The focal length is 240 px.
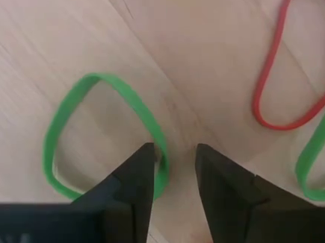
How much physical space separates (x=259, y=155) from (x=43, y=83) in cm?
9.7

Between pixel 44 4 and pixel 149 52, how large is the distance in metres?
0.045

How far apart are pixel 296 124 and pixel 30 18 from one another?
0.117 m

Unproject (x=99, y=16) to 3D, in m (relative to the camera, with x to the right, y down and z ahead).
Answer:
(-0.025, -0.041, 0.093)

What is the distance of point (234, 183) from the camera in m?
0.070

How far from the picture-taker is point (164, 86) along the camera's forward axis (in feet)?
0.327

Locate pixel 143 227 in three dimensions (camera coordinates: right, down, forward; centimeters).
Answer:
(-0.5, 3.1, 7.1)

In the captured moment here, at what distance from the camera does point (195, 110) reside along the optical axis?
0.102 meters

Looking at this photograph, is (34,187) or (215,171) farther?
(34,187)

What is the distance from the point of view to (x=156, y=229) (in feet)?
0.372

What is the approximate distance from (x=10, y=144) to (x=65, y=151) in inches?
0.96

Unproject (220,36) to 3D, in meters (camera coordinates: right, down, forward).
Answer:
(0.023, -0.034, 0.096)

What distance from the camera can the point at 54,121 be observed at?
0.101 m

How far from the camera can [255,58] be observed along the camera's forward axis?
98 mm

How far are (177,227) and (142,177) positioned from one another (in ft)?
0.176

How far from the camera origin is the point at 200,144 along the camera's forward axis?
104 millimetres

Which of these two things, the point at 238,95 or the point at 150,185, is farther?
the point at 238,95

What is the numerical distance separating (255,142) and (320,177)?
34 mm

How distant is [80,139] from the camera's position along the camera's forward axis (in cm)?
10.3

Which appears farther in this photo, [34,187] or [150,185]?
[34,187]

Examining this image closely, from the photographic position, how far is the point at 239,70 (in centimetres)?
9.9
